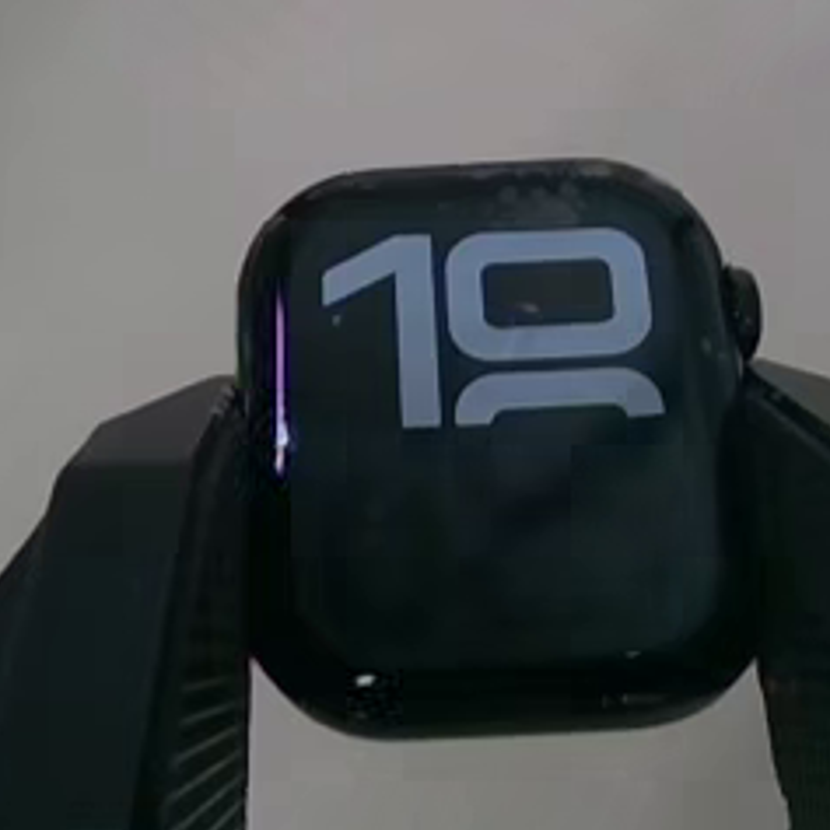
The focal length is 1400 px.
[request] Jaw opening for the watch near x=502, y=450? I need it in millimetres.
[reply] 31 mm.
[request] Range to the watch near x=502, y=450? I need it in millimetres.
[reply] 91 mm.
